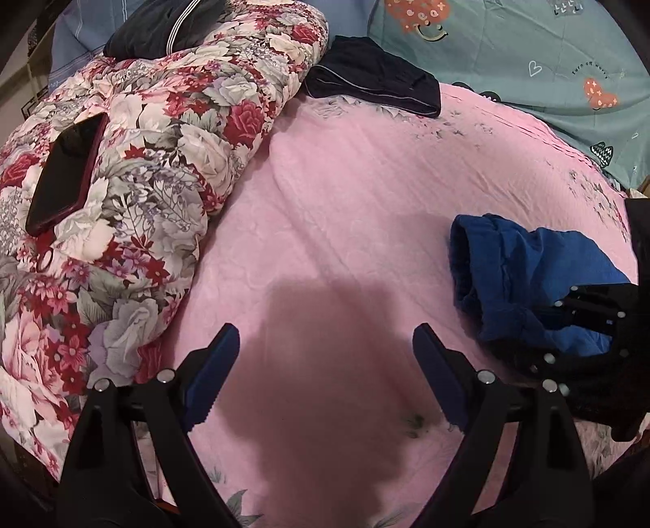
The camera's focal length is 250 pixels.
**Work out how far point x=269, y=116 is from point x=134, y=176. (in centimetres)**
19.6 centimeters

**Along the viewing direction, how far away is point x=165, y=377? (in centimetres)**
6.7 centimeters

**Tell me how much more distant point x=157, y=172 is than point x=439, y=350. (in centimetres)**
5.2 centimeters

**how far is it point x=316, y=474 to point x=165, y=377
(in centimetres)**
11.7 centimeters

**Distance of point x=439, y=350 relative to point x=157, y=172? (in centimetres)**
19.5 centimeters

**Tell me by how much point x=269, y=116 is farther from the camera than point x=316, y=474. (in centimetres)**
15.4 centimeters

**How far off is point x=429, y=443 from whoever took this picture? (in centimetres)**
12.4 centimeters

